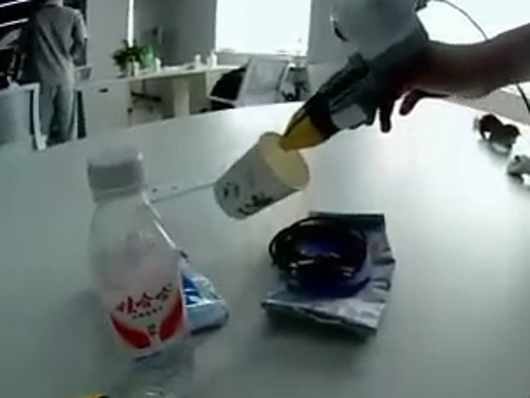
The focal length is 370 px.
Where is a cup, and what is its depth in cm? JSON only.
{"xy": [267, 172], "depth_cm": 33.4}
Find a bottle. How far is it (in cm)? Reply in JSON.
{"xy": [136, 258], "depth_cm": 18.6}
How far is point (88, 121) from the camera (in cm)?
259.4
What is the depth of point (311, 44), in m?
3.12
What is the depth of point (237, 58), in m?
3.83
